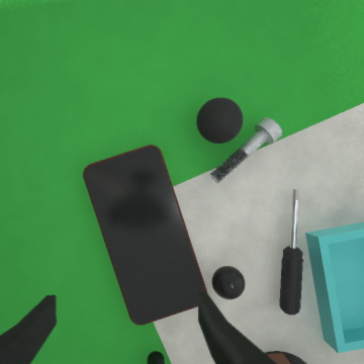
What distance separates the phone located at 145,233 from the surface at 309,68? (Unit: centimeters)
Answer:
around 21.9 cm
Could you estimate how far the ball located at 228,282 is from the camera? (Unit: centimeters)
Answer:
around 27.0 cm
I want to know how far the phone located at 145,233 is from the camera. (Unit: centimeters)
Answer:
around 28.0 cm
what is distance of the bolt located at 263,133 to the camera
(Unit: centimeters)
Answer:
around 28.4 cm
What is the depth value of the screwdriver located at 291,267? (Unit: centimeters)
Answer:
around 28.9 cm
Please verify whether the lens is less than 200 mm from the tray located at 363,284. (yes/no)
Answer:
no
